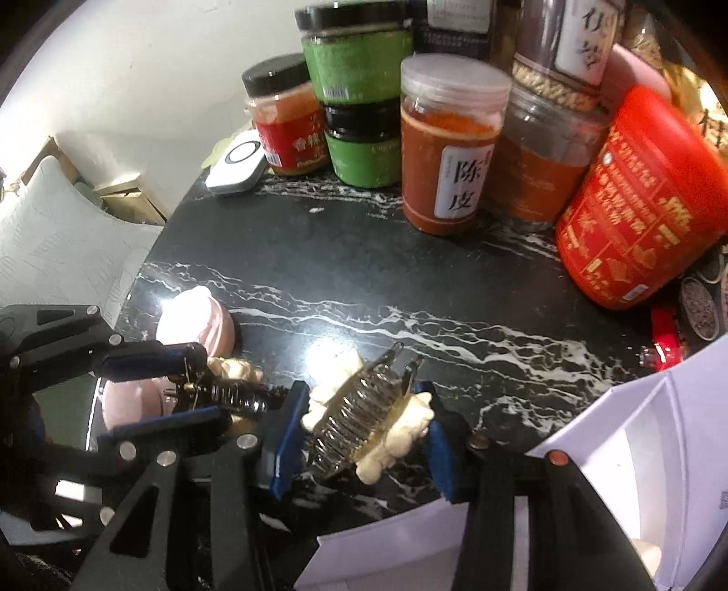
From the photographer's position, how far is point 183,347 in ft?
0.41

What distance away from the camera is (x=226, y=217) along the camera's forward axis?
236 millimetres

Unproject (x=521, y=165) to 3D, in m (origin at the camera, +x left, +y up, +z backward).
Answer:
(-0.105, 0.098, -0.144)

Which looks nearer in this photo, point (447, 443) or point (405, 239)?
point (447, 443)

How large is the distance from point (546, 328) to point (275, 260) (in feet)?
0.68

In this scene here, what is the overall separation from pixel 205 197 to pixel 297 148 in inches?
4.99

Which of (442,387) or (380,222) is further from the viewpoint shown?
(380,222)

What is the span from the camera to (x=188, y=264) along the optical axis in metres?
0.22

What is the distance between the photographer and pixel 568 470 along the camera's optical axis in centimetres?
5.7

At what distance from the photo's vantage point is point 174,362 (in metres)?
0.12

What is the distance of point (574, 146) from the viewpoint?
0.11 metres

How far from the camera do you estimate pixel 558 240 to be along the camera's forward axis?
0.18 m

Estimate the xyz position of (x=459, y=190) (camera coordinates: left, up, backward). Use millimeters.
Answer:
(-60, 76, -153)

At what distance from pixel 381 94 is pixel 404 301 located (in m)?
0.14

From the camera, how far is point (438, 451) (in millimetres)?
83

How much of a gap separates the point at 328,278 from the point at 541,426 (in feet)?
0.58

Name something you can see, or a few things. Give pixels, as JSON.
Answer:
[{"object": "white divided box", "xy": [637, 455]}]

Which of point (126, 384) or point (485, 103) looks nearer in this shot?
point (485, 103)
